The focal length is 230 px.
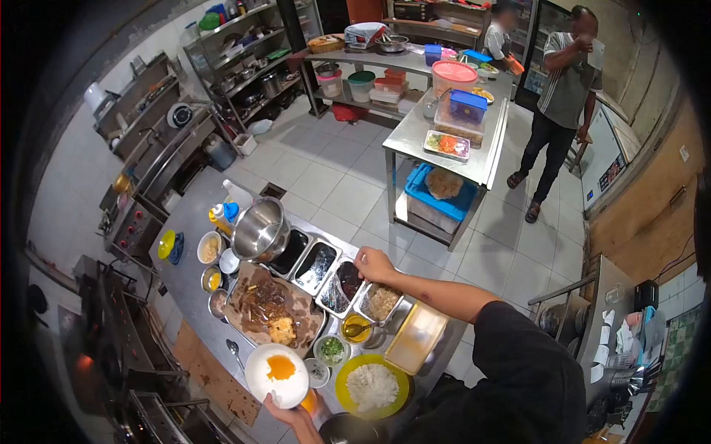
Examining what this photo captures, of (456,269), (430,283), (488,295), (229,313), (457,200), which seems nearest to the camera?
(488,295)

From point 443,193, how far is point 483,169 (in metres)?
0.36

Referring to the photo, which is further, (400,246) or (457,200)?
(400,246)

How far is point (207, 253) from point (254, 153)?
1661 millimetres

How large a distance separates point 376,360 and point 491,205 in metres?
1.47

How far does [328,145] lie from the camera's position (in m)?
2.06

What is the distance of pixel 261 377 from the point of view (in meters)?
0.44

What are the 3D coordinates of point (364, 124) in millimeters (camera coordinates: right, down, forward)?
(3, -989, 2123)

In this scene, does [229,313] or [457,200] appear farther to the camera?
[457,200]

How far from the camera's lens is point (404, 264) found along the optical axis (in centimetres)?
150.0

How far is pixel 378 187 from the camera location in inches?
70.24

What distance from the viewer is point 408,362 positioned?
52.9 centimetres

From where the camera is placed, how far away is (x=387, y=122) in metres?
2.13

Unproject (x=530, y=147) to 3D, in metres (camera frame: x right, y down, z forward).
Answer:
(1.249, -0.573, 1.299)

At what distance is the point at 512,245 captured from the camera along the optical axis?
4.599ft

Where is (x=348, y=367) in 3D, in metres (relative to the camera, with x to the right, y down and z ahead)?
(-0.048, 0.432, 0.582)

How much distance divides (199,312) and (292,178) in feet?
4.71

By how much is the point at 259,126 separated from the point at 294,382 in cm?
239.5

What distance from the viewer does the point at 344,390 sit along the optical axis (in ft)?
1.79

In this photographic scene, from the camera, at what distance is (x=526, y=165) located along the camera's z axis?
1.47 metres

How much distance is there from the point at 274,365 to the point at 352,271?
0.39 meters

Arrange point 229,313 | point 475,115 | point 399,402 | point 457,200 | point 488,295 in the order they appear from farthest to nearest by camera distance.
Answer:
1. point 457,200
2. point 475,115
3. point 229,313
4. point 399,402
5. point 488,295

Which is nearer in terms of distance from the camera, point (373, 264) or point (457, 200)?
point (373, 264)
